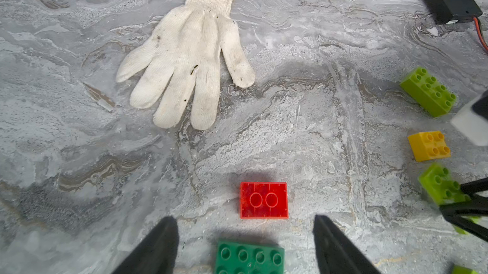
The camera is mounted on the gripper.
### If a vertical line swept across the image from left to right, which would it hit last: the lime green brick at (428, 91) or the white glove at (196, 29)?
the lime green brick

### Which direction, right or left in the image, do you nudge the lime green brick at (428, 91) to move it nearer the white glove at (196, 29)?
left

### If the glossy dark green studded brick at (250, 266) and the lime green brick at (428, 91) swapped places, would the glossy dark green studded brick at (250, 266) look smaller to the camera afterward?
yes

